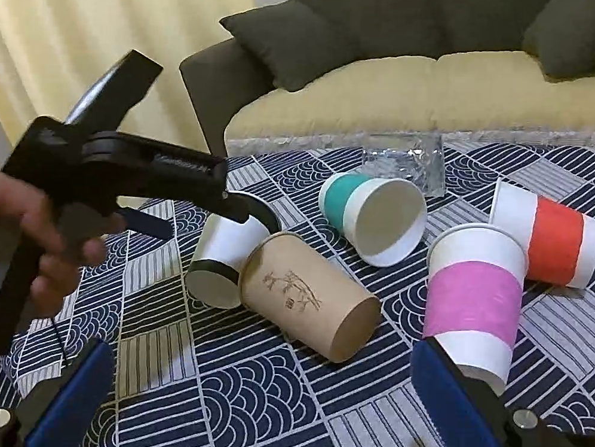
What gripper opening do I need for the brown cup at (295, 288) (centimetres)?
roughly 5.5 centimetres
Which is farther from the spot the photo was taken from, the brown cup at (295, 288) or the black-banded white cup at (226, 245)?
the black-banded white cup
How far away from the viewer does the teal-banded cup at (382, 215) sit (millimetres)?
roughly 282 millimetres
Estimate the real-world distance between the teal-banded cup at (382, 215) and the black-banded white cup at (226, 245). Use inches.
roughly 5.1 inches
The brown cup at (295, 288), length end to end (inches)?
roughly 4.0 inches
